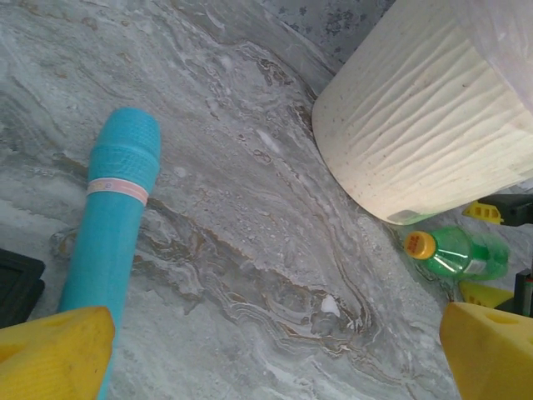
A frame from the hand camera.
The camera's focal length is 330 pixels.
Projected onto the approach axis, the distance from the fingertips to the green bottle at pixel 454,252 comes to 9 inches.
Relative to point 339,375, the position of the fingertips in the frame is higher.
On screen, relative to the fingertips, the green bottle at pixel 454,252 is higher.
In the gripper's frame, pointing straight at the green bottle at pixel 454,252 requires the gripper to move down.
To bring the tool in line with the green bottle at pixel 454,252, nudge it right.
